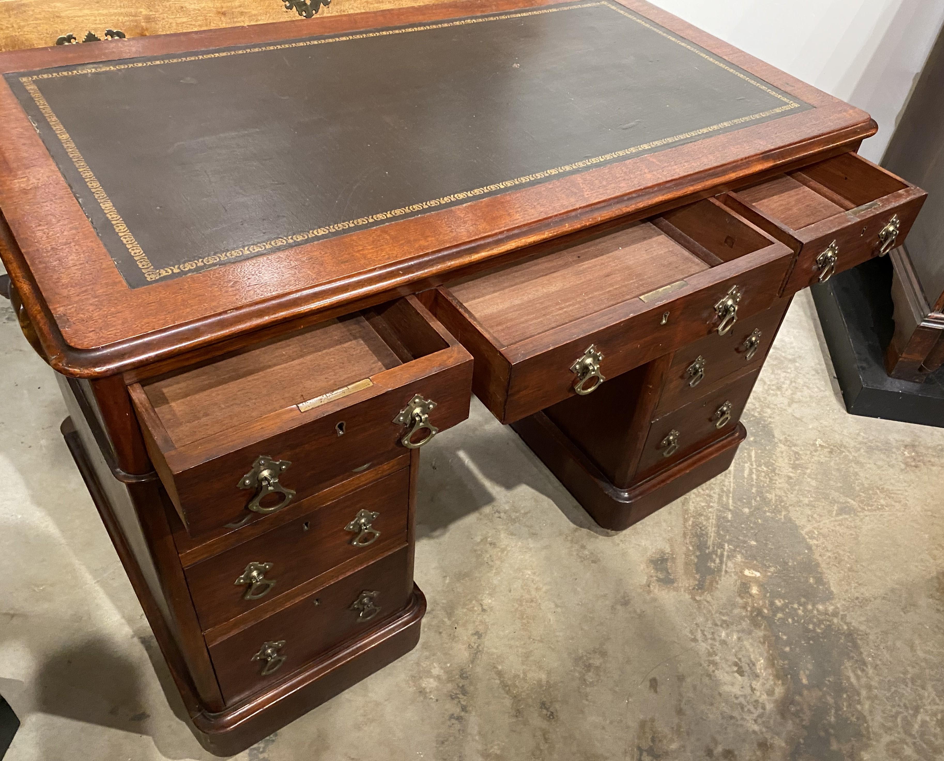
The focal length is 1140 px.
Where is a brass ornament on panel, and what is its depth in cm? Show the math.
Pixel: (90, 37)
Endpoints: (56, 40), (124, 34)
Size in the image = √((124 - 56)² + (40 - 34)²) = 68 px
True size ≈ 10.3 cm
Depth = focal length × true size / size in the image = 1140 × 10.3 / 68 = 172.7 cm
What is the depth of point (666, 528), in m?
2.048
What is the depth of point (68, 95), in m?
1.553
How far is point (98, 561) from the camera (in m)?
1.891
